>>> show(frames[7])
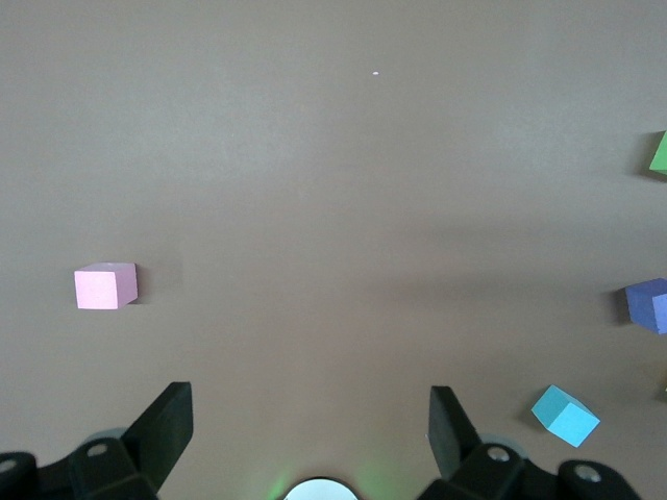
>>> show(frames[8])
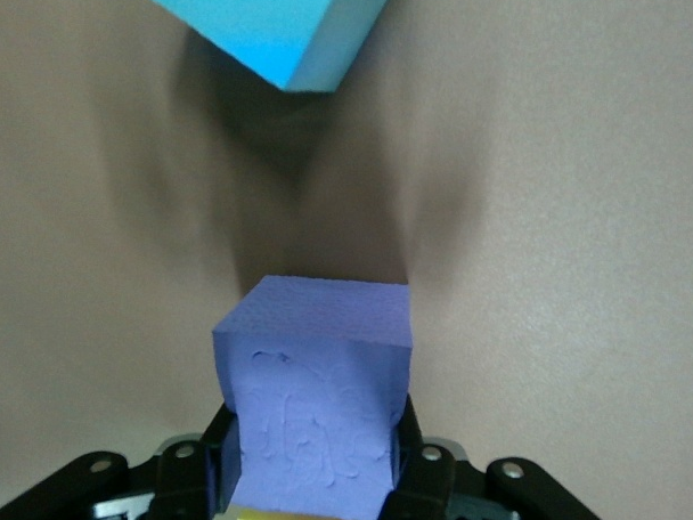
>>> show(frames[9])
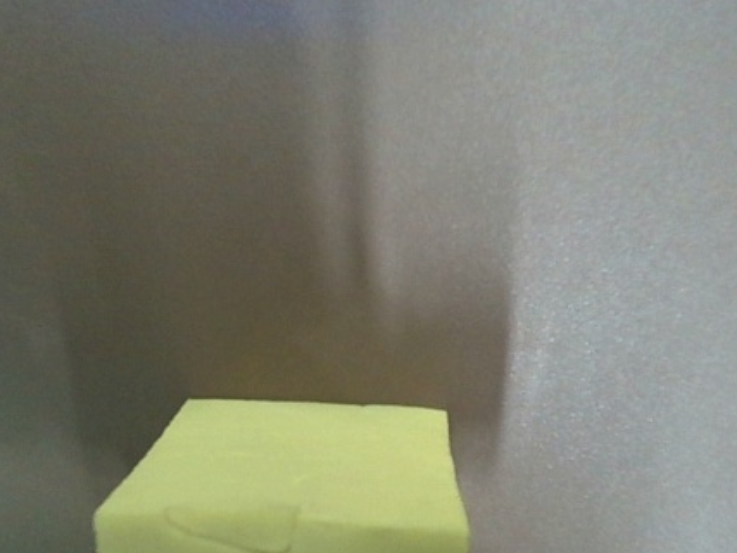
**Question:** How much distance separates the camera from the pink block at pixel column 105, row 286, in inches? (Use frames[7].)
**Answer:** 24

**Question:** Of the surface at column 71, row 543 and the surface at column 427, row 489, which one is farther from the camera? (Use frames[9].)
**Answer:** surface at column 71, row 543

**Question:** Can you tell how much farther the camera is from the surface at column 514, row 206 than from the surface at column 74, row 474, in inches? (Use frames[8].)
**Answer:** 2

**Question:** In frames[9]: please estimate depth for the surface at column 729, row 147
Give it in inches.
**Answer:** 6

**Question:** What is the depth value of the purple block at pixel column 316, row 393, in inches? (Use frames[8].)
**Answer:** 5

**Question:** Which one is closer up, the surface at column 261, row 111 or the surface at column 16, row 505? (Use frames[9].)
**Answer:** surface at column 261, row 111

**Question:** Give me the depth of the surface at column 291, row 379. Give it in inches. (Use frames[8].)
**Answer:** 5

